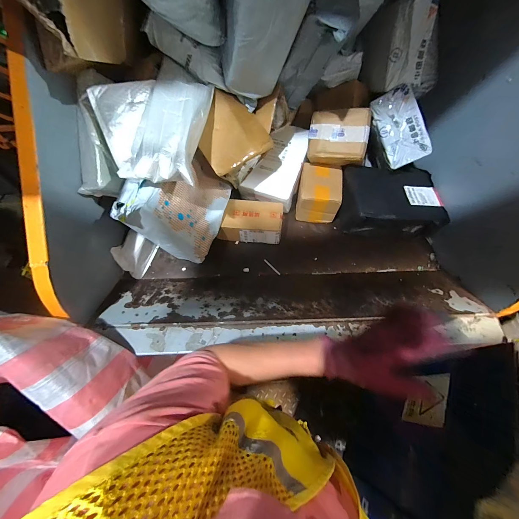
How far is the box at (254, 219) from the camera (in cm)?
78.0
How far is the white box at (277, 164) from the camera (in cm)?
81.4
